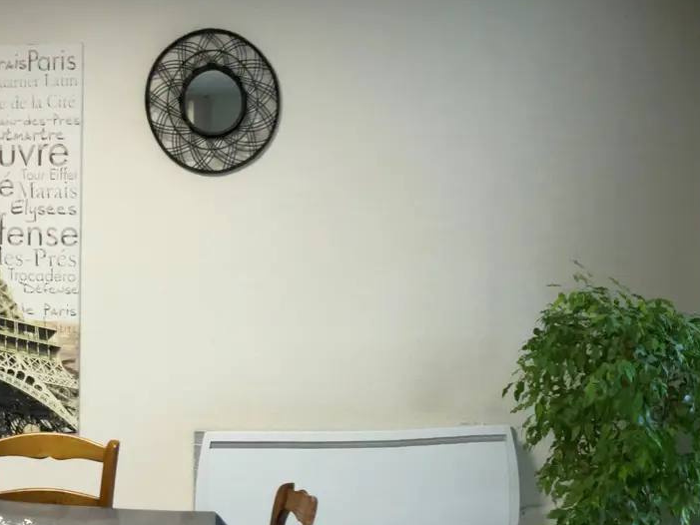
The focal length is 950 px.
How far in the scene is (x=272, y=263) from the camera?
136 inches

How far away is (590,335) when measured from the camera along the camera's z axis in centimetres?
322

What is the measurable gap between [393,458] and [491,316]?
2.08 ft

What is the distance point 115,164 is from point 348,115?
2.74 ft

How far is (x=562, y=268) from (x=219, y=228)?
1244 mm

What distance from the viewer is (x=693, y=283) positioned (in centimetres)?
386

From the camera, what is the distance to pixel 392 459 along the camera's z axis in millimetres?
3400

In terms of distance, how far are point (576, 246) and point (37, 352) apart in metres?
1.98

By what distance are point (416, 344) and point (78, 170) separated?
1.37 m

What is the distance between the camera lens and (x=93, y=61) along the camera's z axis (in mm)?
3351

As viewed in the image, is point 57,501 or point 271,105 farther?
point 271,105

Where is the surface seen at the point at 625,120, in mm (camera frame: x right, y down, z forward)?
(921, -481, 3757)

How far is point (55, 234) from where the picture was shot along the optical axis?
131 inches

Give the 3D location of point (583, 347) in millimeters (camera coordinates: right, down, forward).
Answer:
(702, 282, 3236)

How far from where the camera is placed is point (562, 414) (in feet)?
10.6

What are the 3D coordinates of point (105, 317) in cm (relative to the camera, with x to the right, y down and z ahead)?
(-88, 19, 334)

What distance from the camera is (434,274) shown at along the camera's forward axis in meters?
3.58

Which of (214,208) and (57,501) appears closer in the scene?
(57,501)

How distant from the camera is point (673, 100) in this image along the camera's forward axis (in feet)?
12.5

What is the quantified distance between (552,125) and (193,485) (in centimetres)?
180
